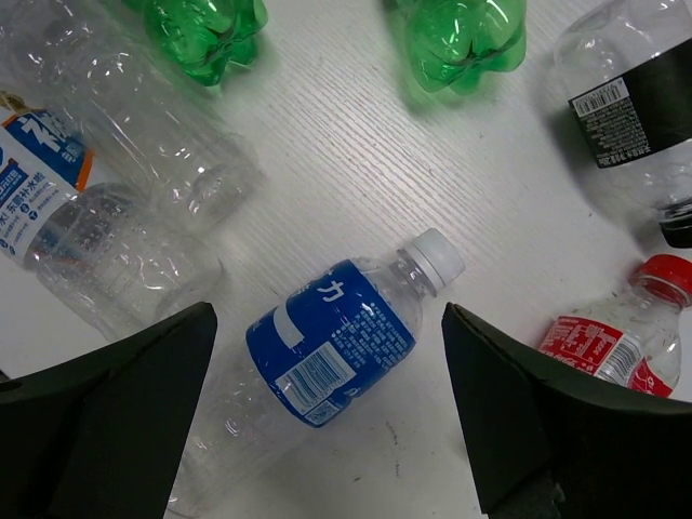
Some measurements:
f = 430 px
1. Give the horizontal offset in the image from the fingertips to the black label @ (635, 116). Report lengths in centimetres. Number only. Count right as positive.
14.6
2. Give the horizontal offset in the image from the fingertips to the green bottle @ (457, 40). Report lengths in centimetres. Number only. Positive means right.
5.9
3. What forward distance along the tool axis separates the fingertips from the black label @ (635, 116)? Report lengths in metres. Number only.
0.105
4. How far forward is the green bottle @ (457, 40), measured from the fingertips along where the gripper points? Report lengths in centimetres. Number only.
13.1
